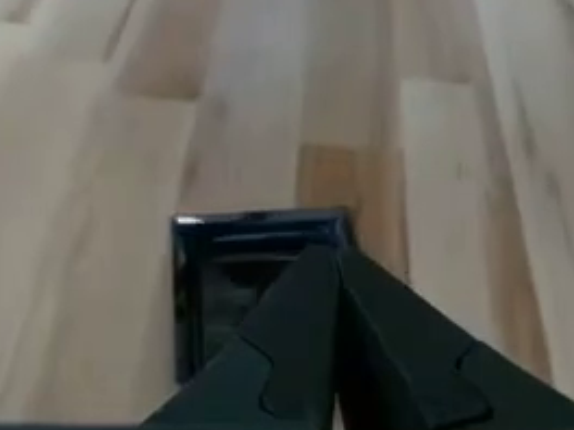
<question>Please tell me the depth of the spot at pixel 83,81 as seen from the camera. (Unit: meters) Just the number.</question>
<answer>0.313</answer>
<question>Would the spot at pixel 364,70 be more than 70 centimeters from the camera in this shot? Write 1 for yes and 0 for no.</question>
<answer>0</answer>
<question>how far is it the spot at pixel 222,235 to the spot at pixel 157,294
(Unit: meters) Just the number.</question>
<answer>0.030</answer>
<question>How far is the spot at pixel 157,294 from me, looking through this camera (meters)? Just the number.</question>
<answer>0.244</answer>
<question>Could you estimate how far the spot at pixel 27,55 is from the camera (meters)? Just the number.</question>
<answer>0.323</answer>
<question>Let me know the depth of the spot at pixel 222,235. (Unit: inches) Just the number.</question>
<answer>9.7</answer>
